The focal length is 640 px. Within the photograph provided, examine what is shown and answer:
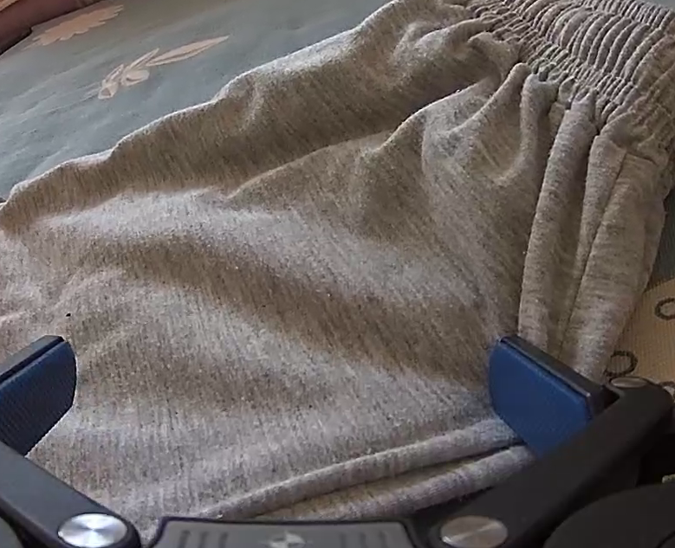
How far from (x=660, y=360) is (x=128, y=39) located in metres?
0.557

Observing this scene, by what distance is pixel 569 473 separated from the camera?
2.83 inches

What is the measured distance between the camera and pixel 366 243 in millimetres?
185

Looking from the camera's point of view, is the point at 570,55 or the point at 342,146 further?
the point at 342,146

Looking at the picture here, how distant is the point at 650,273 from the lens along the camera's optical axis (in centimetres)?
15.3

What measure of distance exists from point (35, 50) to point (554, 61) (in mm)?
694

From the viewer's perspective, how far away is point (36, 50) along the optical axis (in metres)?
0.682

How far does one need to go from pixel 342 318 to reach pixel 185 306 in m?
0.050

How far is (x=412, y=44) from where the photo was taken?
22.7cm

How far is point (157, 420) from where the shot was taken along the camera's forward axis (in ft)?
0.522

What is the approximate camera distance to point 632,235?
14.4 cm

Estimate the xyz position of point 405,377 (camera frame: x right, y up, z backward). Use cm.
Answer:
(1.6, -2.4, -15.0)

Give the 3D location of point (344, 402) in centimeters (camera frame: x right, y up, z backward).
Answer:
(0.2, -3.0, -14.8)

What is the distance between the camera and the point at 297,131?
0.239 m

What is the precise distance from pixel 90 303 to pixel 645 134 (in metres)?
0.177

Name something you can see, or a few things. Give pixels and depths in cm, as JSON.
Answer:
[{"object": "thick waistband", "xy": [593, 42], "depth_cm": 17.2}]

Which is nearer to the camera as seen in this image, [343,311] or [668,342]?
[668,342]

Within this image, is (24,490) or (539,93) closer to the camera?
(24,490)
